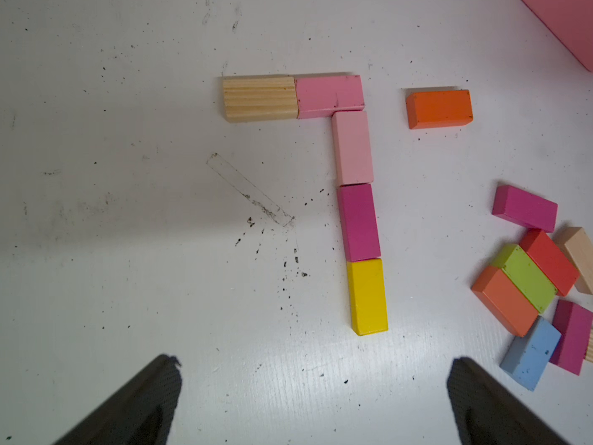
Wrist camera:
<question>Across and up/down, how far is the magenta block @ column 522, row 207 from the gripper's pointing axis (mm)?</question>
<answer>202 millimetres right, 32 millimetres down.</answer>
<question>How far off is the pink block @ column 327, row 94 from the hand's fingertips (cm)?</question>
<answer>20.9 centimetres.</answer>
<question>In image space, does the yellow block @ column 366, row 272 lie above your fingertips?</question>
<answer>Yes.</answer>
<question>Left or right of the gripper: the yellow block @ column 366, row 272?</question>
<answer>Right.</answer>
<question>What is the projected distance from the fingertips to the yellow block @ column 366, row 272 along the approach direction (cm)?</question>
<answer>13.0 centimetres.</answer>
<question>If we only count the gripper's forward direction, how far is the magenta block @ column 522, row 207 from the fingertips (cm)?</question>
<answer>18.2 centimetres.</answer>
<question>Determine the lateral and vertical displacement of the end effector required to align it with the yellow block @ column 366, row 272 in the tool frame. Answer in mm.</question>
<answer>43 millimetres right, 64 millimetres down.</answer>
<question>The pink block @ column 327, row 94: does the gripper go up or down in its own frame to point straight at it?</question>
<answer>Up.</answer>
